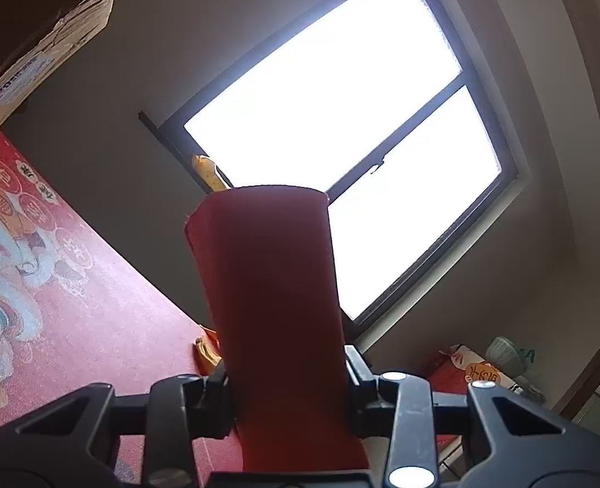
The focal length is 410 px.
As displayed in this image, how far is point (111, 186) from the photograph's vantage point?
4.364ft

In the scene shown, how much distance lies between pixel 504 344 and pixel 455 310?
36.9cm

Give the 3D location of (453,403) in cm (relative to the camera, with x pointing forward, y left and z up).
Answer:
(9.5, -3.9, -4.0)

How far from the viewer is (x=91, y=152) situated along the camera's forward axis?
1.265m

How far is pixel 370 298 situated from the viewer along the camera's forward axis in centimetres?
216.1

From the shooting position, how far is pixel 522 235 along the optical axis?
2283 millimetres

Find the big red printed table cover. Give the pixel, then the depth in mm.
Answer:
(80, 287), 452 mm

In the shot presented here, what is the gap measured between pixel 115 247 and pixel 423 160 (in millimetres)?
1519

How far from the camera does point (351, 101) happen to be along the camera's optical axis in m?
1.764

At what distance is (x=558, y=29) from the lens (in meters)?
1.428

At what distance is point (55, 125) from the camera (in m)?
1.177

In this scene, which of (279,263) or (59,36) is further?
(59,36)

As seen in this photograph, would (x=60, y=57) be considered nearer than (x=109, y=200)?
Yes

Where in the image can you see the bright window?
(345,132)

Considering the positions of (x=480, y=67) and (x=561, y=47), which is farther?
(x=480, y=67)

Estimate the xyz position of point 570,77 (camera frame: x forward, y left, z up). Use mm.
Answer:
(1569, -1315, 817)

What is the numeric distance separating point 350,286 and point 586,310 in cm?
163.8

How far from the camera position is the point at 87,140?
124.6 cm

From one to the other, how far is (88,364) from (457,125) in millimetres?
2171
